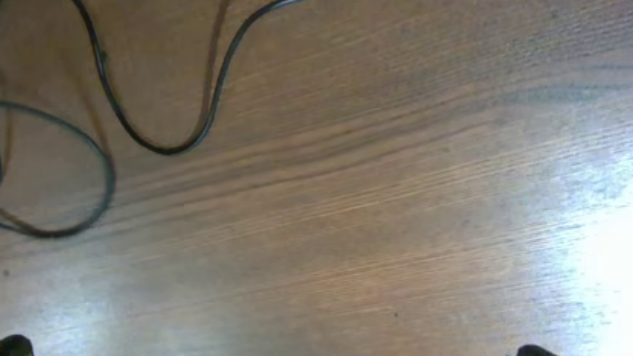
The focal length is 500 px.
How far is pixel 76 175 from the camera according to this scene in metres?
0.32

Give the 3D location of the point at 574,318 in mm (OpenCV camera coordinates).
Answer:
(161, 89, 320)

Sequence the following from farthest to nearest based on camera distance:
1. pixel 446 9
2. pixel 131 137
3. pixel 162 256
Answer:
pixel 162 256 > pixel 131 137 > pixel 446 9

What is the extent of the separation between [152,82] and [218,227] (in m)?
0.10

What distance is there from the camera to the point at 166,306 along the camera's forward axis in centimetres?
35.7

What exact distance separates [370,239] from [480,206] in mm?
68

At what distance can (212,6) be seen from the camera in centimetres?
27.0

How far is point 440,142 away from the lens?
286 mm

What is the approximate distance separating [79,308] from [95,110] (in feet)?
0.54

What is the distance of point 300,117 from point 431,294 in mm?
143

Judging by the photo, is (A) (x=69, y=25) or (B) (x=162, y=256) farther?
(B) (x=162, y=256)

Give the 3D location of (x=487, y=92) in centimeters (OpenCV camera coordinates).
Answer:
(9.1, -4.6, 27.2)

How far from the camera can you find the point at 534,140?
0.918 ft

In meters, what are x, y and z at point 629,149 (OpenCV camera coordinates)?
(0.166, -0.015, 0.276)

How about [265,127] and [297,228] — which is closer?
[265,127]

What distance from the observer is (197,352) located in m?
0.37

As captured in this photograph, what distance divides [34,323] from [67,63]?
0.733 ft

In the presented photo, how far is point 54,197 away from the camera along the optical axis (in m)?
0.33

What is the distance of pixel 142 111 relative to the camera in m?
0.30

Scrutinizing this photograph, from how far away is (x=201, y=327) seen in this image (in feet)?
1.19

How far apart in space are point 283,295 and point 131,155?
139 millimetres

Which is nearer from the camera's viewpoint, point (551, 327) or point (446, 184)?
point (446, 184)

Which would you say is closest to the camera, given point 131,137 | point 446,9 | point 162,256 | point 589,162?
point 446,9
